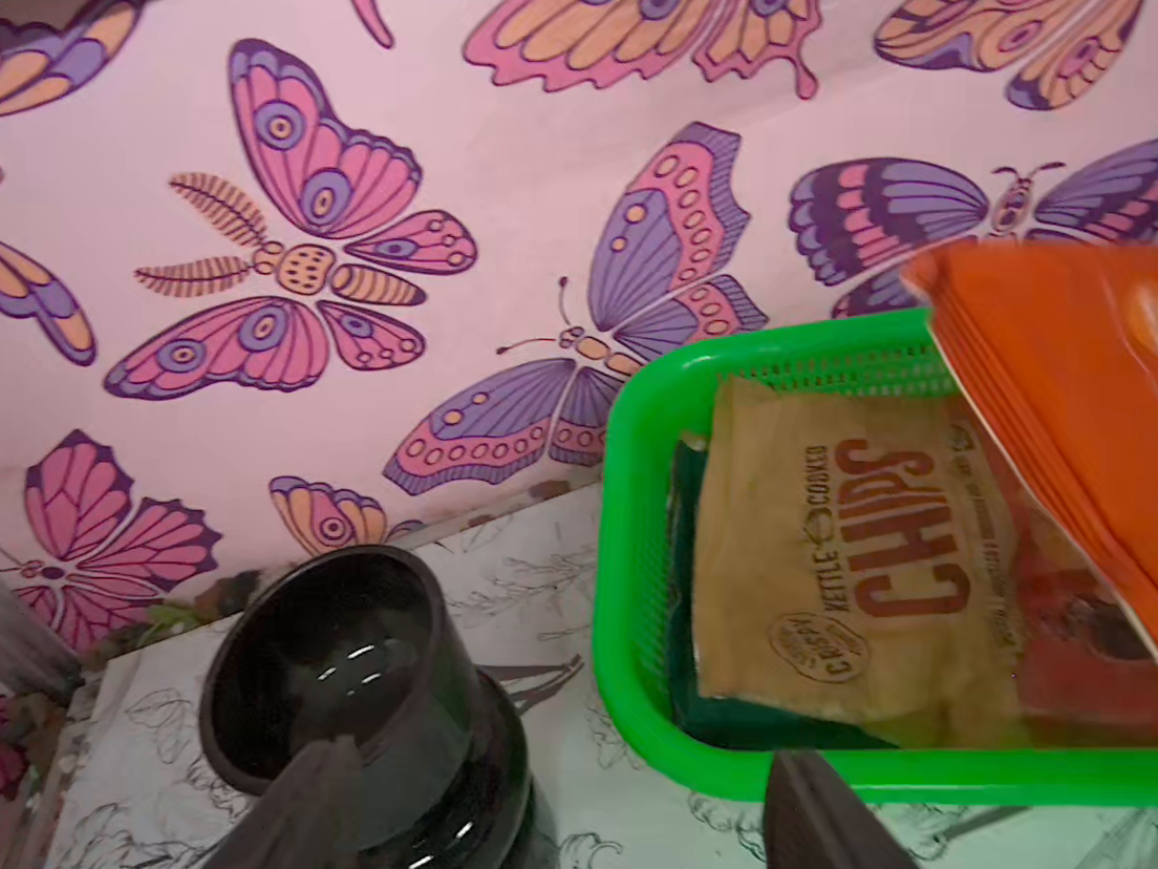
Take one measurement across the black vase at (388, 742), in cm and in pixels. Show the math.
Actual size ≈ 13.8 cm
Opposite edges: (258, 599), (502, 868)
Size in pixels = √((502 - 258)² + (868 - 599)²) = 363 px
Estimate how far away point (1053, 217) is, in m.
0.532
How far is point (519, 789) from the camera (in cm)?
29.4
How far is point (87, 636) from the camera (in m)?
0.556
